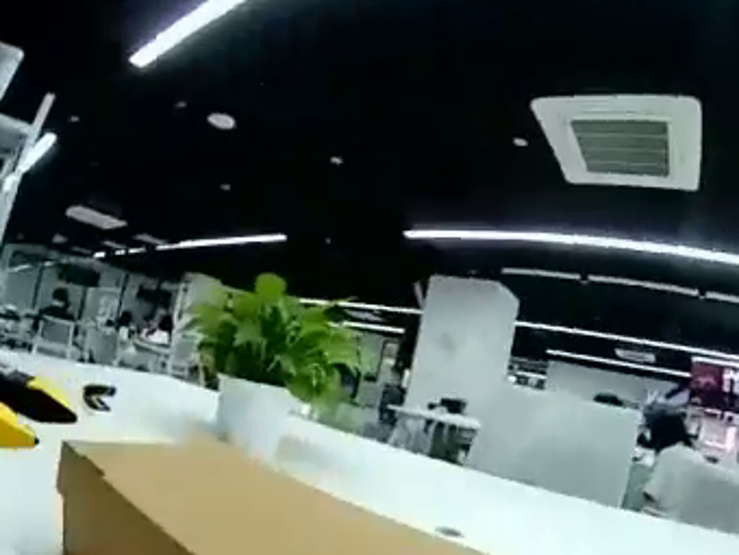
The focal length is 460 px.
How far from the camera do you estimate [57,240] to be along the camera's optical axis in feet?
16.27

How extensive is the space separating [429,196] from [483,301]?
2.37m

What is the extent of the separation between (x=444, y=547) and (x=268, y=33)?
107.73 inches

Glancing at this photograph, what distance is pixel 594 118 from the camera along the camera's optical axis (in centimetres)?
219.0

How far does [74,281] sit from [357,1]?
16.272 feet

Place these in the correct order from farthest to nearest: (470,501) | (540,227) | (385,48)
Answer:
(540,227) > (385,48) > (470,501)

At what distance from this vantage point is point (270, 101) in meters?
3.05

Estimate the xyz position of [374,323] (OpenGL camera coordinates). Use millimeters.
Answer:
(72, -575, -5790)

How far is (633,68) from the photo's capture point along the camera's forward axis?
1.92 meters

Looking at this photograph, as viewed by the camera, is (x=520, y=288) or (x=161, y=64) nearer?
(x=161, y=64)

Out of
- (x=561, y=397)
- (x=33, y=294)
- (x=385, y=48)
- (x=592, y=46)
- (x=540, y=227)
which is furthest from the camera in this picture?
(x=33, y=294)

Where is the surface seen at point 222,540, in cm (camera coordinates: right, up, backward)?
(-6.4, -11.7, -17.3)

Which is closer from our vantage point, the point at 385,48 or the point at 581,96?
the point at 581,96

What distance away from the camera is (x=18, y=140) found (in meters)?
1.83

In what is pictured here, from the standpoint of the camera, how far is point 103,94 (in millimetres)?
3008

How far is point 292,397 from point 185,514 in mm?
665

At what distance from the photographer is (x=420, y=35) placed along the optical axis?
2211 mm

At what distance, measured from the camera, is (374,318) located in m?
5.83

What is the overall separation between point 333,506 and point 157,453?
0.13 metres

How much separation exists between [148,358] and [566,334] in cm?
518.2

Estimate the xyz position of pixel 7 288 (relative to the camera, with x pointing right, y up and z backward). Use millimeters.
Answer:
(-4845, 84, -4805)

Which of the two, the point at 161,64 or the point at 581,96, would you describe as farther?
the point at 161,64

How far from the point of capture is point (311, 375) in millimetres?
841
